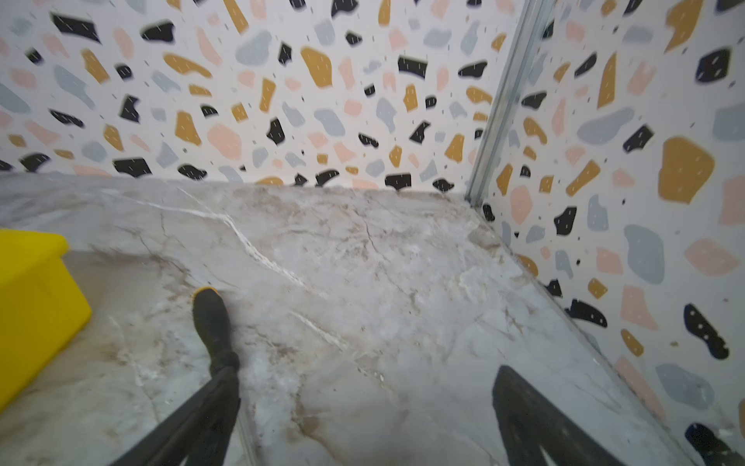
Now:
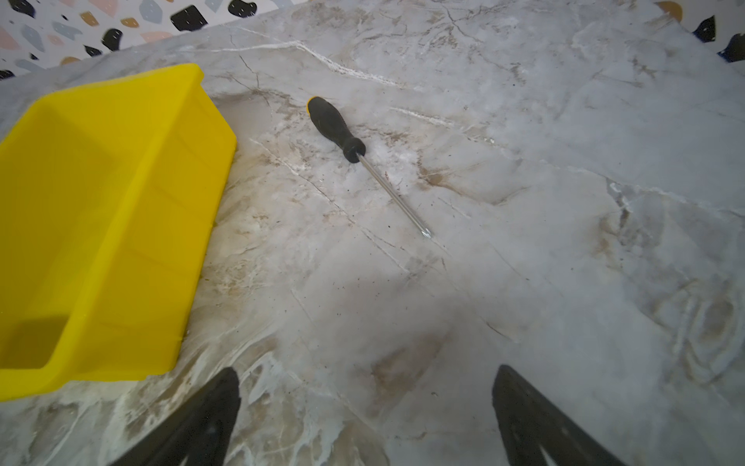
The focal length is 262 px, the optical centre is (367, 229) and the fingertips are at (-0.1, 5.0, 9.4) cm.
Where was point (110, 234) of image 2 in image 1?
out of view
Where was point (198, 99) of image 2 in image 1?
[45, 273]
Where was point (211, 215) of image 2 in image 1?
out of view
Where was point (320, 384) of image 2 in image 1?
out of view
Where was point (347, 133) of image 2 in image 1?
[222, 343]
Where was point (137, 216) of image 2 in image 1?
out of view
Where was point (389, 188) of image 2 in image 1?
[248, 432]
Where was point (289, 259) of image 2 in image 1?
out of view
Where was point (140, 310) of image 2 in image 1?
out of view
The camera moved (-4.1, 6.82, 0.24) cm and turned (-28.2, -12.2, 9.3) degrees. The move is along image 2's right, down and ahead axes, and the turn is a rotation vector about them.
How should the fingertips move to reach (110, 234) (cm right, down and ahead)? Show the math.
In image 1: out of view, so can't triangulate
Estimated depth ≈ 15.5 cm
Right of the camera = (x - centre x) × depth / focal length = (110 - 367) × 15.5 / 262 = -15.2 cm
Down from the camera = (y - centre y) × depth / focal length = (234 - 229) × 15.5 / 262 = 0.3 cm
From the fingertips = (right, down, depth) - fingertips = (-15.2, 0.3, 15.5) - (-0.1, 5.0, 9.4) = (-15.1, -4.7, 6.1) cm
Would closing now pinch that exact spot? no
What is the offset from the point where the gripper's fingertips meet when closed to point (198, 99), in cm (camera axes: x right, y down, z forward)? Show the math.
In image 1: (45, 273)
Lens distortion: small, but non-square pixels can throw off triangulation
Estimated depth ≈ 23.0 cm
Right of the camera ≈ -14.9 cm
Down from the camera ≈ -10.8 cm
From the fingertips = (right, down, depth) - fingertips = (-14.9, -10.8, 23.0) - (-0.1, 5.0, 9.4) = (-14.8, -15.8, 13.6) cm
Would closing now pinch that exact spot? no
